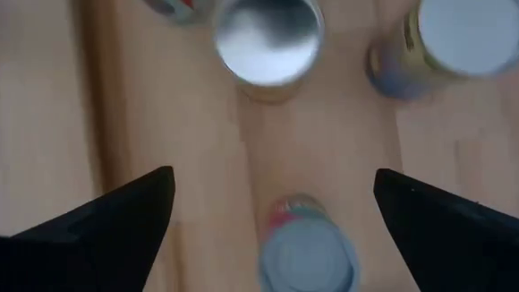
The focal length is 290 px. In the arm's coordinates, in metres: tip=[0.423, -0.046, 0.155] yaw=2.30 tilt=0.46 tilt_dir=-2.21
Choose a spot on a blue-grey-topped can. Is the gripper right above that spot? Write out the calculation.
Blue-grey-topped can: at (308, 259)
Going straight down, the gripper lands at: (284, 171)
Offset right in the picture ≈ 0.015 m
Offset up in the picture ≈ -0.057 m
Picture right, in the arm's axes = (cos(yaw), sin(yaw)) = (cos(2.30), sin(2.30)) = (-0.666, 0.746)
Picture up, in the arm's axes = (-sin(yaw), cos(yaw)) = (-0.746, -0.666)
Move = offset right × picture right + offset up × picture up = 0.015 × (-0.666, 0.746) + (-0.057) × (-0.746, -0.666) = (0.033, 0.049) m
Goal = tip + move = (0.423, -0.046) + (0.033, 0.049) = (0.456, 0.003) m
Length of the move = √(0.033² + 0.049²) = 0.059 m
Lined up (within 0.02 m)? 0.059 ≥ 0.02, so no
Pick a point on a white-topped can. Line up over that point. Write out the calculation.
White-topped can: at (464, 36)
Going straight down, the gripper lands at: (284, 171)
Offset right in the picture ≈ 0.109 m
Offset up in the picture ≈ 0.083 m
Picture right, in the arm's axes = (cos(yaw), sin(yaw)) = (cos(2.30), sin(2.30)) = (-0.666, 0.746)
Picture up, in the arm's axes = (-sin(yaw), cos(yaw)) = (-0.746, -0.666)
Move = offset right × picture right + offset up × picture up = 0.109 × (-0.666, 0.746) + 0.083 × (-0.746, -0.666) = (-0.135, 0.026) m
Goal = tip + move = (0.423, -0.046) + (-0.135, 0.026) = (0.288, -0.020) m
Length of the move = √((-0.135)² + 0.026²) = 0.137 m
Lined up before the move (within 0.02 m)? 0.137 ≥ 0.02, so no
